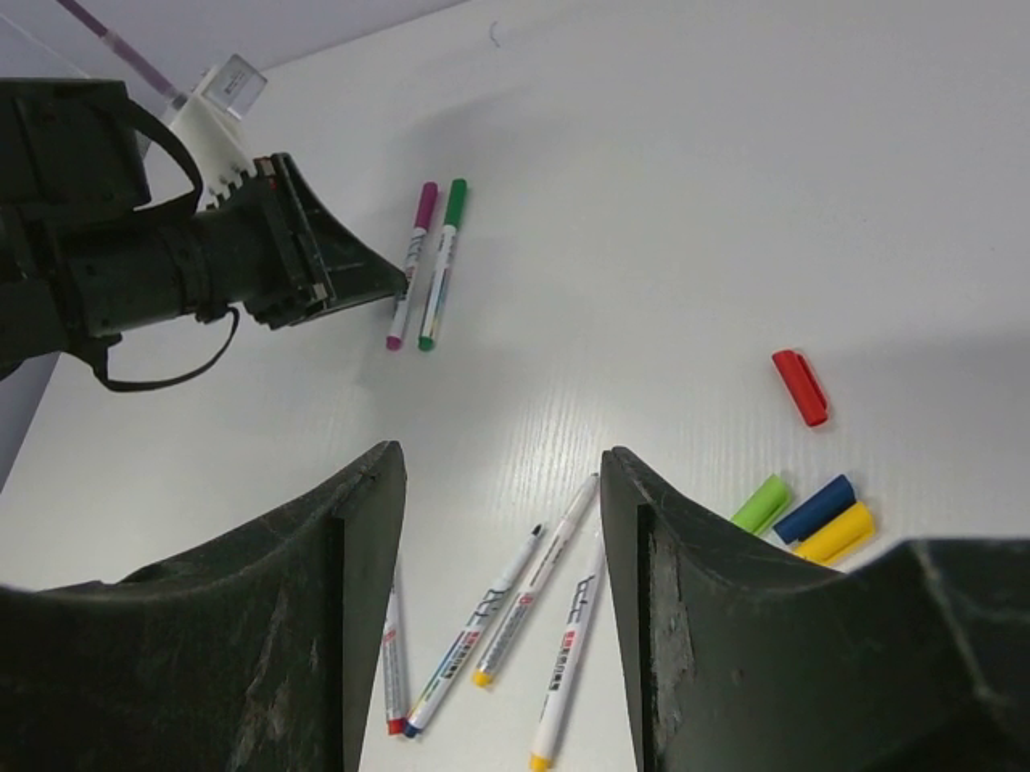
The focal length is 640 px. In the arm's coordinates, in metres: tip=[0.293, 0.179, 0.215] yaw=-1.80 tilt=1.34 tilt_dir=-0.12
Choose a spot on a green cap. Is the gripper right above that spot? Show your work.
Green cap: at (770, 499)
Spot straight below the gripper: (703, 569)
Offset right in the image ≈ 0.037 m
Offset up in the image ≈ 0.029 m
Image right, in the arm's axes = (cos(yaw), sin(yaw)) = (cos(-1.80), sin(-1.80)) = (-0.227, -0.974)
Image up, in the arm's axes = (-sin(yaw), cos(yaw)) = (0.974, -0.227)
Move = offset right × image right + offset up × image up = 0.037 × (-0.227, -0.974) + 0.029 × (0.974, -0.227) = (0.020, -0.043) m
Target = tip + move = (0.293, 0.179) + (0.020, -0.043) = (0.313, 0.136) m
Distance to move = √(0.020² + (-0.043)²) = 0.047 m
Lined up (within 0.02 m)? 0.047 ≥ 0.02, so no
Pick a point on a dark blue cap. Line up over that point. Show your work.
Dark blue cap: at (834, 497)
Spot straight below the gripper: (703, 569)
Offset right in the image ≈ 0.066 m
Offset up in the image ≈ 0.027 m
Image right, in the arm's axes = (cos(yaw), sin(yaw)) = (cos(-1.80), sin(-1.80)) = (-0.227, -0.974)
Image up, in the arm's axes = (-sin(yaw), cos(yaw)) = (0.974, -0.227)
Move = offset right × image right + offset up × image up = 0.066 × (-0.227, -0.974) + 0.027 × (0.974, -0.227) = (0.011, -0.070) m
Target = tip + move = (0.293, 0.179) + (0.011, -0.070) = (0.304, 0.109) m
Distance to move = √(0.011² + (-0.070)²) = 0.071 m
Lined up to begin with (within 0.02 m)? 0.071 ≥ 0.02, so no
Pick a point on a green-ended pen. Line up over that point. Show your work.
Green-ended pen: at (456, 201)
Spot straight below the gripper: (703, 569)
Offset right in the image ≈ -0.150 m
Offset up in the image ≈ 0.277 m
Image right, in the arm's axes = (cos(yaw), sin(yaw)) = (cos(-1.80), sin(-1.80)) = (-0.227, -0.974)
Image up, in the arm's axes = (-sin(yaw), cos(yaw)) = (0.974, -0.227)
Move = offset right × image right + offset up × image up = -0.150 × (-0.227, -0.974) + 0.277 × (0.974, -0.227) = (0.304, 0.083) m
Target = tip + move = (0.293, 0.179) + (0.304, 0.083) = (0.597, 0.262) m
Distance to move = √(0.304² + 0.083²) = 0.315 m
Lined up to begin with (within 0.02 m)? 0.315 ≥ 0.02, so no
